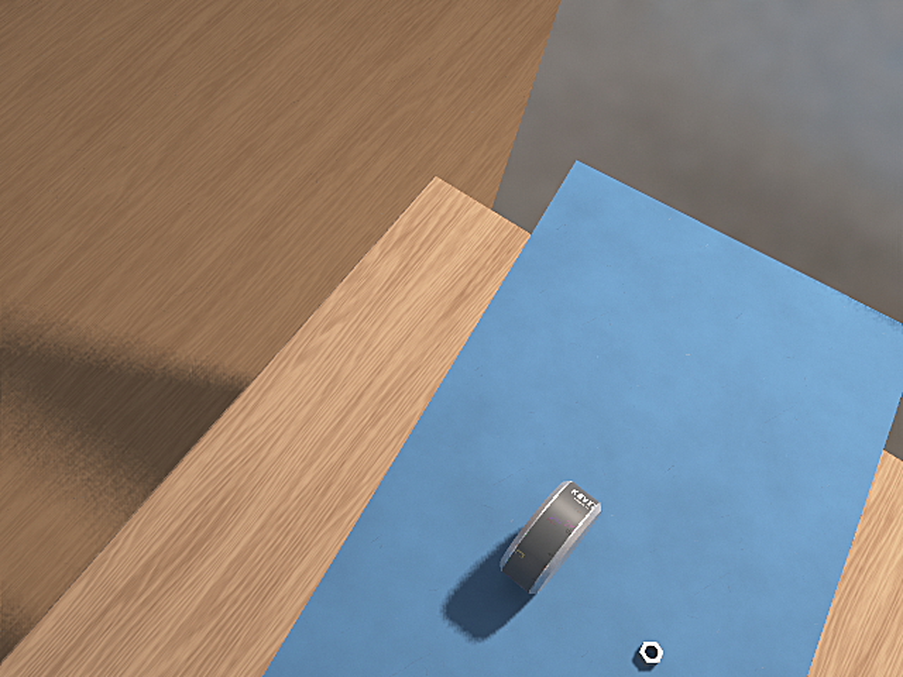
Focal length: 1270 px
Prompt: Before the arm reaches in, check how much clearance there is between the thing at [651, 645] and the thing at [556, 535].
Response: around 0.083 m

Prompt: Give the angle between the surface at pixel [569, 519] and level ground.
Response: around 2 deg

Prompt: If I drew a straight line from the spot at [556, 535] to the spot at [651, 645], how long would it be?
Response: around 0.126 m

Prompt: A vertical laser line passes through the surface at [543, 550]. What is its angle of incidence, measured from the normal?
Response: around 42 deg

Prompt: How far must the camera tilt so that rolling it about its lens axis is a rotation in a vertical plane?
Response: around 56 deg

